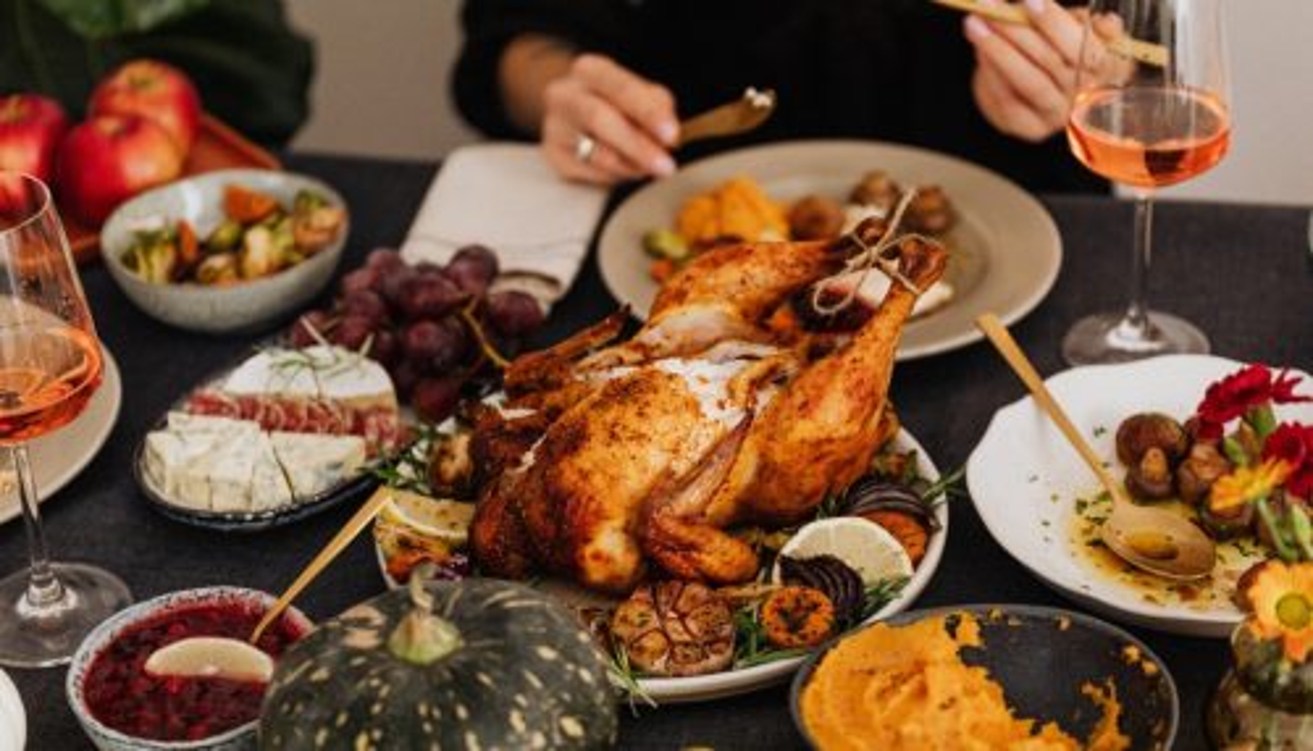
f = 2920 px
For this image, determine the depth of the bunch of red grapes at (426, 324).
1.66m.
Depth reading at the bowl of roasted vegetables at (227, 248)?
1.79m.
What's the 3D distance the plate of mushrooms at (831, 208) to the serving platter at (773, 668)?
0.48m.
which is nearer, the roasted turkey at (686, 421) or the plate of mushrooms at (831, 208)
The roasted turkey.
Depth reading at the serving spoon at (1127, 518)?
1.48m.
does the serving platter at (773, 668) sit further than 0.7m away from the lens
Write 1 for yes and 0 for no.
1
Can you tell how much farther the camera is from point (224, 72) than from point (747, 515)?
0.67m.
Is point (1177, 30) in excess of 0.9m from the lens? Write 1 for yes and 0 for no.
1
